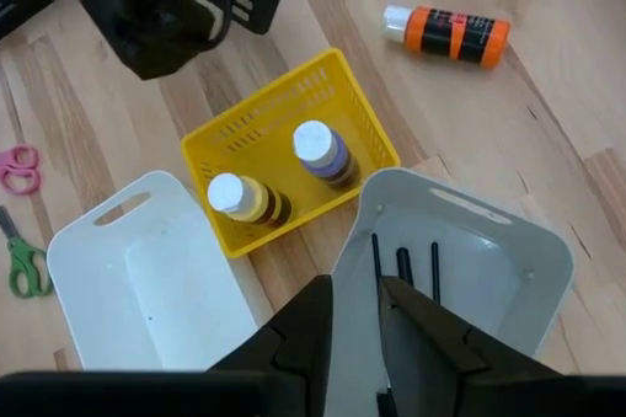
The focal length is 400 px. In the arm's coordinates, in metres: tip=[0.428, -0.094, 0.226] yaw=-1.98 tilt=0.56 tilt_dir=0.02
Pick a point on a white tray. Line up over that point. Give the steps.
White tray: pixel (540, 277)
Where the gripper would land: (402, 286)
Error right in the picture ≈ 0.097 m
Error up in the picture ≈ 0.006 m
Picture right, in the arm's axes = (cos(yaw), sin(yaw)) = (cos(-1.98), sin(-1.98)) = (-0.398, -0.917)
Picture up, in the arm's axes = (-sin(yaw), cos(yaw)) = (0.917, -0.398)
Move = error right × picture right + error up × picture up = 0.097 × (-0.398, -0.917) + 0.006 × (0.917, -0.398) = (-0.033, -0.091) m
Target = tip + move = (0.428, -0.094) + (-0.033, -0.091) = (0.395, -0.185) m
Length of the move = √((-0.033)² + (-0.091)²) = 0.097 m
Lined up already (within 0.02 m)? 0.097 ≥ 0.02, so no
